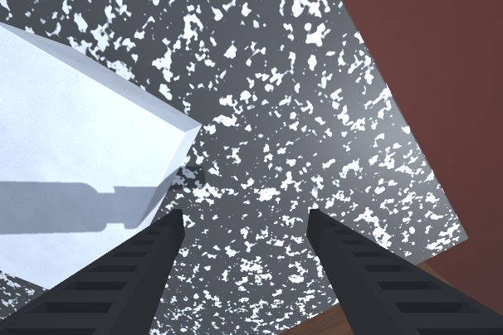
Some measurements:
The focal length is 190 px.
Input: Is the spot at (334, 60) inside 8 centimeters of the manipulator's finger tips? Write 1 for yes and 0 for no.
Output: 0
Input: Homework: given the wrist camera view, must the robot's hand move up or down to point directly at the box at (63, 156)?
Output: up
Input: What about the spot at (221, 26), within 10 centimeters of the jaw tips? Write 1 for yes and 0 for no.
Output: 0
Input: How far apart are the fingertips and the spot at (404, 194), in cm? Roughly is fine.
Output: 15
